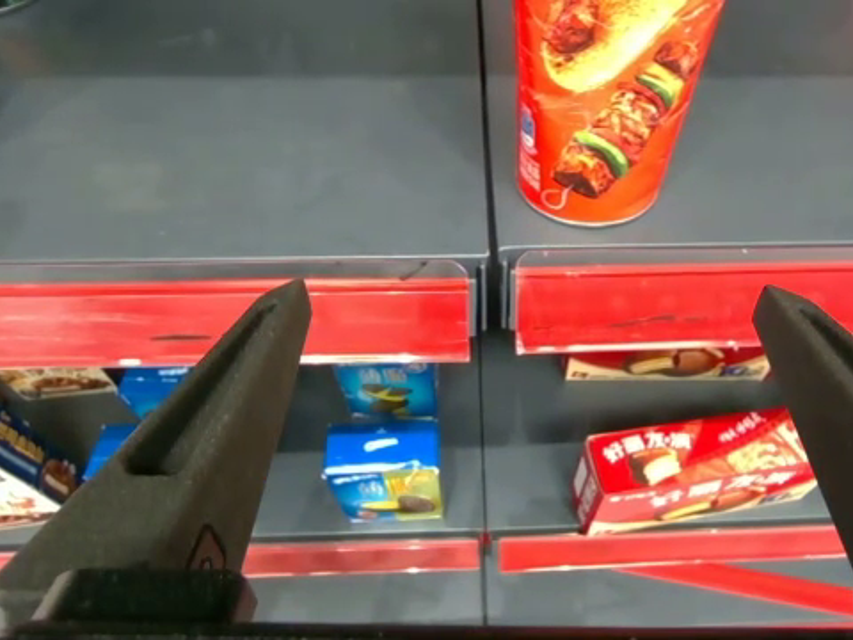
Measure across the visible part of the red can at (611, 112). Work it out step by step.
Actual size ~ 6.2 cm
Edges: (519, 112), (686, 112)
Size in pixels = 686 - 519 = 167 px
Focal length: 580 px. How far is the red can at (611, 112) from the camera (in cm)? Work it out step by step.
Distance = focal length * actual size / size in pixels = 580 * 6.2 / 167 = 21.5 cm
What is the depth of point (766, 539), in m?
0.530
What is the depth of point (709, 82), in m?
0.309
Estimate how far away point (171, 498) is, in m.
0.072
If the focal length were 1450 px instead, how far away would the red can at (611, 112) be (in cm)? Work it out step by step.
Distance = focal length * actual size / size in pixels = 1450 * 6.2 / 167 = 53.8 cm
